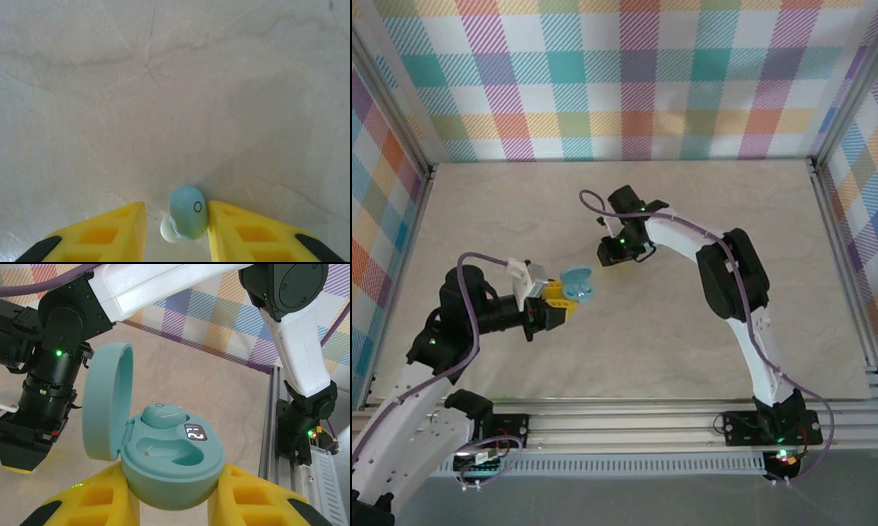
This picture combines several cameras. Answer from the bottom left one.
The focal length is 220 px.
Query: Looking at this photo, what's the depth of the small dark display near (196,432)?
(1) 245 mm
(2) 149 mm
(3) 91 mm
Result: 3
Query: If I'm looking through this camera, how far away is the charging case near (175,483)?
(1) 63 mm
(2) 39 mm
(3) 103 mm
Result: 1
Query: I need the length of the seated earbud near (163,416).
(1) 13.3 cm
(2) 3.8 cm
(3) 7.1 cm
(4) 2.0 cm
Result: 4
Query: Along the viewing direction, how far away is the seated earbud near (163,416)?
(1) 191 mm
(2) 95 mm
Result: 2
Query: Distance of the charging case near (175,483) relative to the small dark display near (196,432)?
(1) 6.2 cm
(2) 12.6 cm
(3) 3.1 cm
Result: 3
